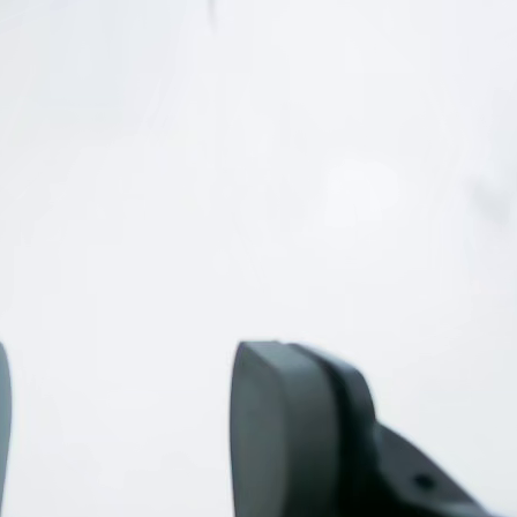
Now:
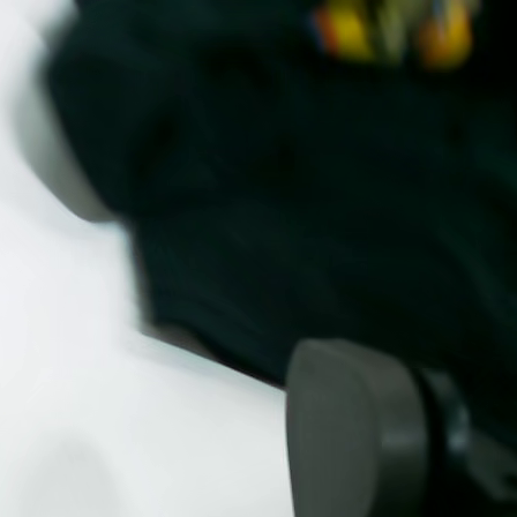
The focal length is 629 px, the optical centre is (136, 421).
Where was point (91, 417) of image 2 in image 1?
out of view
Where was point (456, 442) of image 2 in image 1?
on the gripper
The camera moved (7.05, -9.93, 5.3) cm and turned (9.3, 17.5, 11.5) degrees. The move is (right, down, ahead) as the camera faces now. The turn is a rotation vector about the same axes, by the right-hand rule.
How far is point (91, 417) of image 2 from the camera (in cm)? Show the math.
Match in image 1: out of view, so can't triangulate
Depth by eye ≈ 20.9 cm
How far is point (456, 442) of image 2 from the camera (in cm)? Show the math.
Match in image 1: it moves with the camera, so can't triangulate
Depth by eye ≈ 7.7 cm
